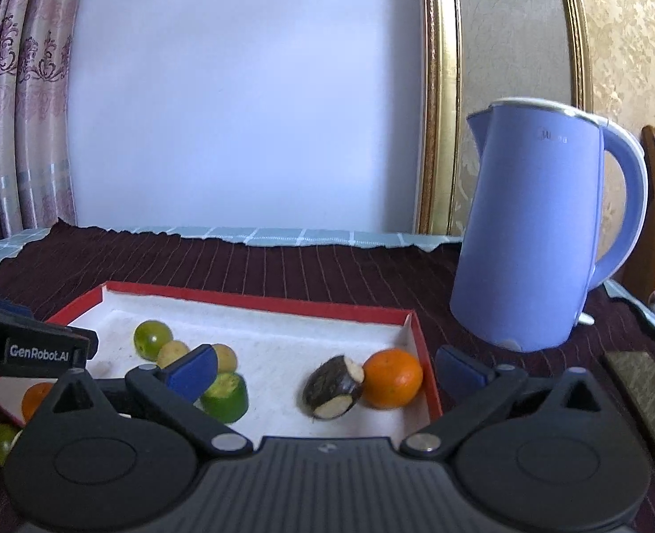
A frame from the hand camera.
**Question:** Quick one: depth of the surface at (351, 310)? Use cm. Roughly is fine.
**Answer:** 27

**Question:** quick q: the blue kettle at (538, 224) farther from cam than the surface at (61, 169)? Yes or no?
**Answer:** No.

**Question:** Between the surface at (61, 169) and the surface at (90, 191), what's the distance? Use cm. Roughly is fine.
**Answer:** 18

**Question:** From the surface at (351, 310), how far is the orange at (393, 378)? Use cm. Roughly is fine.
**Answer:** 9

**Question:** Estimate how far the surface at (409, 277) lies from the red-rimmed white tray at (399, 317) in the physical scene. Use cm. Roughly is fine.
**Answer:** 16

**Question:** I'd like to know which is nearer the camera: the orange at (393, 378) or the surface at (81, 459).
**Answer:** surface at (81, 459)

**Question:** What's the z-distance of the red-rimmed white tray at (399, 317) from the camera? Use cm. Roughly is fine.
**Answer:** 27

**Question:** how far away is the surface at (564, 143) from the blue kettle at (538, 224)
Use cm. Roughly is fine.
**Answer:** 8

